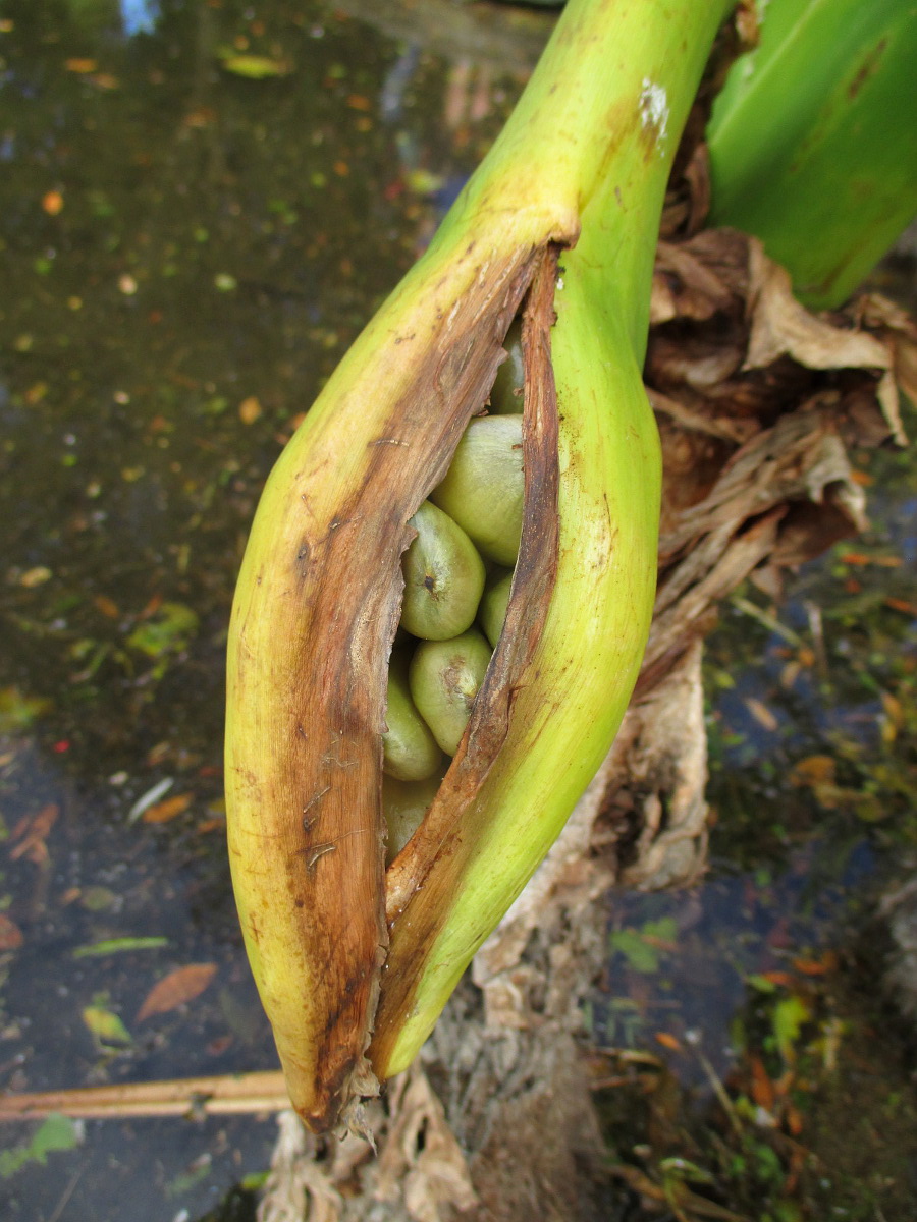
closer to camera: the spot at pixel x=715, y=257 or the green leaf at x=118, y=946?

the spot at pixel x=715, y=257

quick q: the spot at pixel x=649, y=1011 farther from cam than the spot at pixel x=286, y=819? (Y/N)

Y

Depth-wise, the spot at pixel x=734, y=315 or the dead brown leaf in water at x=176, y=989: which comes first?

the spot at pixel x=734, y=315

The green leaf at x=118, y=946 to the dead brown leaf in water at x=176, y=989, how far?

0.034 m

